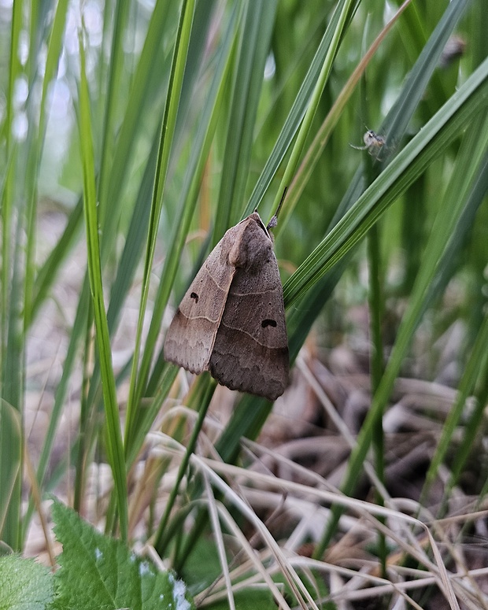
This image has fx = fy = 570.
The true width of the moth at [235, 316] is 1.6 cm.
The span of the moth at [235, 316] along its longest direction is 2.6 cm.
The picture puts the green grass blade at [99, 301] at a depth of 7.5 cm.
